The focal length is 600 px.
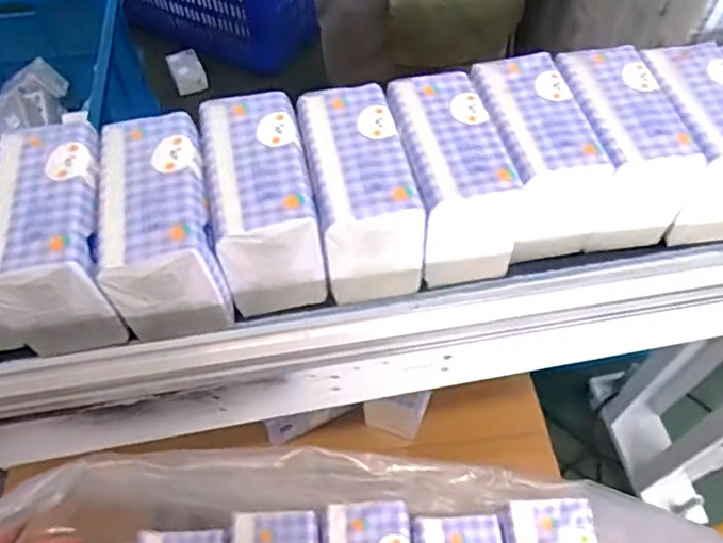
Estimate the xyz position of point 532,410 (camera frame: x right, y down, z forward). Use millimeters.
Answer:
(211, 171, 740)

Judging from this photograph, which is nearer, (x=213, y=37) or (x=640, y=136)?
(x=640, y=136)

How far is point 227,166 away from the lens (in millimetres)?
374

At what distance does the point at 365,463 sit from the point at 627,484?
87.2cm

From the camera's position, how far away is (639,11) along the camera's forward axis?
666 mm

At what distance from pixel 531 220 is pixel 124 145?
10.49 inches

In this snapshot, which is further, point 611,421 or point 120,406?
point 611,421

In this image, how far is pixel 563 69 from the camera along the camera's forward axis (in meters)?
0.433

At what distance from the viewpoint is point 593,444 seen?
122.3 cm

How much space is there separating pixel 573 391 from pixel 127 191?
1.103 metres

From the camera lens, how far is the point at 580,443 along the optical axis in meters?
1.232

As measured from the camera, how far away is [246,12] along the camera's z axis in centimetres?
167.3

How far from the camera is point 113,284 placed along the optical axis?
1.116ft

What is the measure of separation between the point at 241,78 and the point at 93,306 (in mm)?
1663

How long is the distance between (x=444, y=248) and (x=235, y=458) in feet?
0.795

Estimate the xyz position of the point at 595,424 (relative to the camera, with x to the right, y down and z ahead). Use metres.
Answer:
(0.479, 0.313, 1.233)

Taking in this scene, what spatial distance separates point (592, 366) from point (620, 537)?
79.8cm

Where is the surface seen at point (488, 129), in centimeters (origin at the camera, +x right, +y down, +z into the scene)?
(8.3, -9.3, 39.3)

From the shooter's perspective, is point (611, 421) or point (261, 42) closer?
point (611, 421)

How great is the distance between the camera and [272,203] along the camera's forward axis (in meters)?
0.357

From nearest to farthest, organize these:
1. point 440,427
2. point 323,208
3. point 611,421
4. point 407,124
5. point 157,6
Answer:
point 323,208 → point 407,124 → point 440,427 → point 611,421 → point 157,6

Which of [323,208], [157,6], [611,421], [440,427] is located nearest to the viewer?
[323,208]

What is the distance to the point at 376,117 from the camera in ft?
1.304
